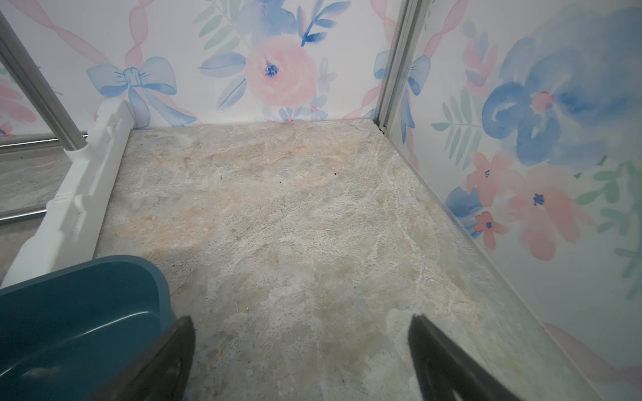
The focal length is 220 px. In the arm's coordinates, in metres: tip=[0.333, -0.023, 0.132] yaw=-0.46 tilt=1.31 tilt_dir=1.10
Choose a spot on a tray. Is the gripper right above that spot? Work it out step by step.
Tray: at (86, 294)
Spot straight below the gripper: (302, 394)
Offset right in the image ≈ -0.176 m
Offset up in the image ≈ 0.050 m
Image right, in the arm's axes = (cos(yaw), sin(yaw)) = (cos(-0.46), sin(-0.46)) = (0.896, -0.444)
Image up, in the arm's axes = (-sin(yaw), cos(yaw)) = (0.444, 0.896)
Move = offset right × image right + offset up × image up = -0.176 × (0.896, -0.444) + 0.050 × (0.444, 0.896) = (-0.135, 0.123) m
Goal = tip + move = (0.333, -0.023) + (-0.135, 0.123) = (0.198, 0.100) m
Distance to move = √((-0.135)² + 0.123²) = 0.183 m
Lined up (within 0.02 m)? 0.183 ≥ 0.02, so no
